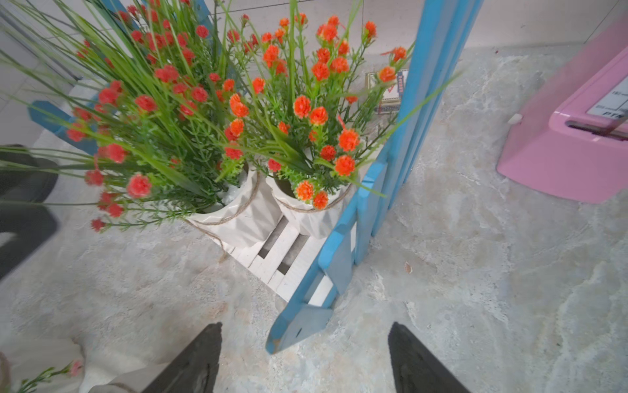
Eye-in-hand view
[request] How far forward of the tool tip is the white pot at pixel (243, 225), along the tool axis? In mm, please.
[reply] ~133 mm
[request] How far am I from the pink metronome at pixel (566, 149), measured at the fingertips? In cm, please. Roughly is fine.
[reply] ~28 cm
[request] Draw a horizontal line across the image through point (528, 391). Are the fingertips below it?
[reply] no
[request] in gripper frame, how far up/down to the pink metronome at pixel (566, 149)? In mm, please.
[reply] 42 mm up
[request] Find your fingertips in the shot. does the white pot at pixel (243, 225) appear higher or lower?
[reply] higher
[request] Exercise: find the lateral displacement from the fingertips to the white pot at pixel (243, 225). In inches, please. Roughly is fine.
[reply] 3 in to the left
